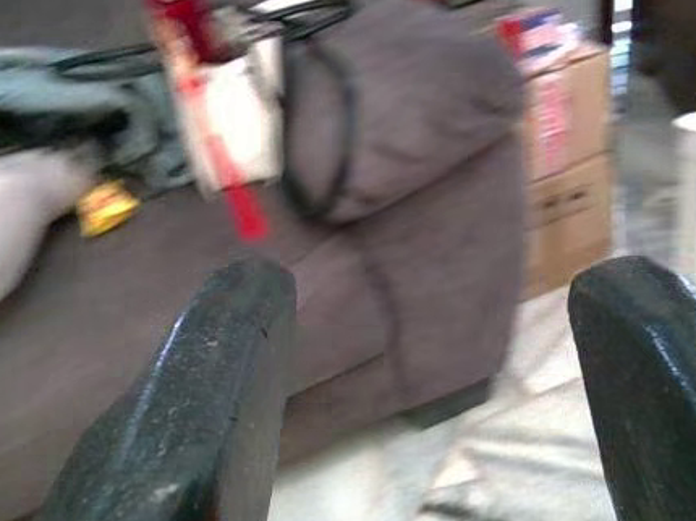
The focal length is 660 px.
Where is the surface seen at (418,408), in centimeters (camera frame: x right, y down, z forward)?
(10.6, 22.2, 99.0)

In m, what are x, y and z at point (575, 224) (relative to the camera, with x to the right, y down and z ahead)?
(0.394, -0.064, 1.115)

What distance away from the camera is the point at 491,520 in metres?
0.886

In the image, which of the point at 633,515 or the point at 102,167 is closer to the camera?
the point at 633,515

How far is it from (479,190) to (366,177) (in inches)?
6.62

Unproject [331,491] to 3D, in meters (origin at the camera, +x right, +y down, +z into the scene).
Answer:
(-0.024, 0.339, 0.978)

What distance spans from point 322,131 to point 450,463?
529mm

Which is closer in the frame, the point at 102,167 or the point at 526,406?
the point at 102,167

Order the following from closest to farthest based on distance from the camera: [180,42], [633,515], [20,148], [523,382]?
1. [633,515]
2. [180,42]
3. [20,148]
4. [523,382]

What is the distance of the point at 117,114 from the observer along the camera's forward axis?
2.841 ft

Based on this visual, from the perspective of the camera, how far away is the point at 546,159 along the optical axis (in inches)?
40.51

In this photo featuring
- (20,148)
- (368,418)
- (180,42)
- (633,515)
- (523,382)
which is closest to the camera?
(633,515)

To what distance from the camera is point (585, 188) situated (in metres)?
1.085

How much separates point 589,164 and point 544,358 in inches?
13.02

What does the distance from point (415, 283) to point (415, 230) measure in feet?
0.249

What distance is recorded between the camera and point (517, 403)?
3.331ft

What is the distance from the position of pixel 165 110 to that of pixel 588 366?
33.06 inches

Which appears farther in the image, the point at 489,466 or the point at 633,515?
the point at 489,466

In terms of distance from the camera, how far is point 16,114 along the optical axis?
0.812m

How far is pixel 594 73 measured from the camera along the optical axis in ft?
3.234

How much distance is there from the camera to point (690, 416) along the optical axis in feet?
0.209

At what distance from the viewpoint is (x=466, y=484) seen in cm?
93.3

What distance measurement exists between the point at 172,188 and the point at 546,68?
56.6 cm
